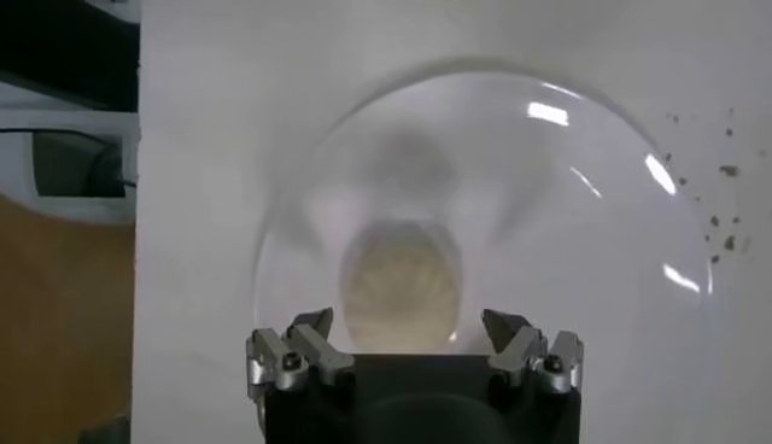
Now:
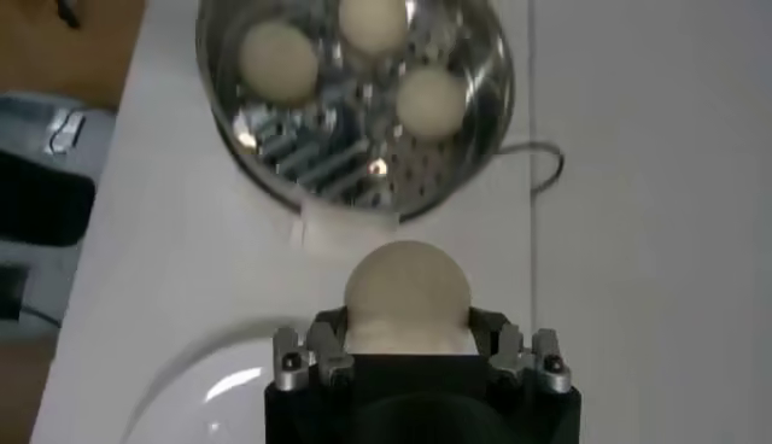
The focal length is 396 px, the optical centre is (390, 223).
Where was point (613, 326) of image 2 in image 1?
out of view
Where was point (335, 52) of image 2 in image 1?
out of view
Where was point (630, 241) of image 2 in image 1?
out of view
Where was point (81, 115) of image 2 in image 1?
out of view
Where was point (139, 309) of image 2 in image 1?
[244, 63]
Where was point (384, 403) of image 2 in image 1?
on the gripper
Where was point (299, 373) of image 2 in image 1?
on the gripper
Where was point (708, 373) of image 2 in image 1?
out of view
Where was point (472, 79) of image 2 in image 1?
out of view
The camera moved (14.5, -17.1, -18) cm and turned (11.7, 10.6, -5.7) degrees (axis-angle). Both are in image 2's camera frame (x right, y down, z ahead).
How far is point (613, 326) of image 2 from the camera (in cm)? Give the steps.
Match in image 1: out of view, so can't triangulate
Depth by eye: about 60.2 cm
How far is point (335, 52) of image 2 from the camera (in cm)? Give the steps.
Match in image 1: out of view, so can't triangulate
Depth by eye: about 42.8 cm
